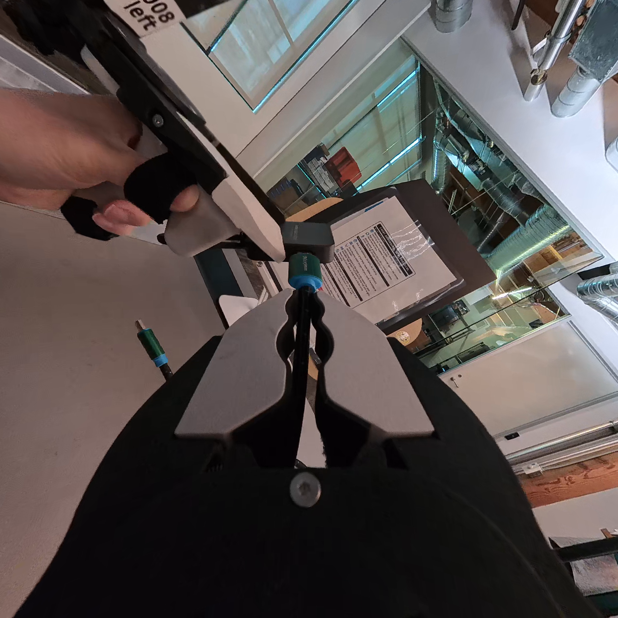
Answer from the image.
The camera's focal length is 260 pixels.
Operator: Which would the camera see as farther away: the plug @ [302, 267] or the switch @ [311, 239]?
Robot: The switch.
Operator: Pick the nearer of the surface at [422, 82] and the surface at [45, 172].
Robot: The surface at [45, 172].
Operator: Say the depth of the surface at [190, 1].
Robot: 14.5 centimeters.
Operator: How far does the plug @ [302, 267] sit from the switch @ [311, 239]?
Robot: 3.4 centimeters.
Operator: Checking: how far is the surface at [166, 542] from my camera right now?
Robot: 4.3 centimeters.
